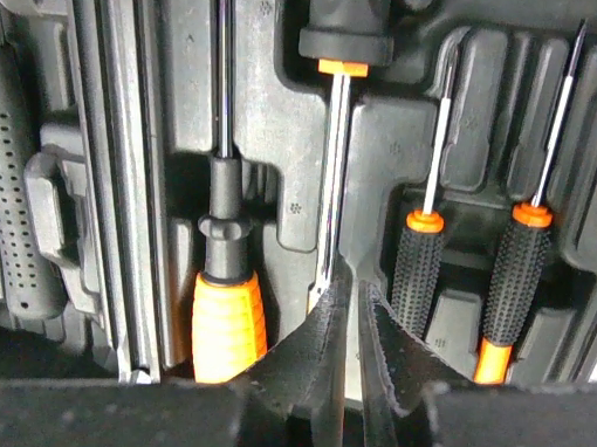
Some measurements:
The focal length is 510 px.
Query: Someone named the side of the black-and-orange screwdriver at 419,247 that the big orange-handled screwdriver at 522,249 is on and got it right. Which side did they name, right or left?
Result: right
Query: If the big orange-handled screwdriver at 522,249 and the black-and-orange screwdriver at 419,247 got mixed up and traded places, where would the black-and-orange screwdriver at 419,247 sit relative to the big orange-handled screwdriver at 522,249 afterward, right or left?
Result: right
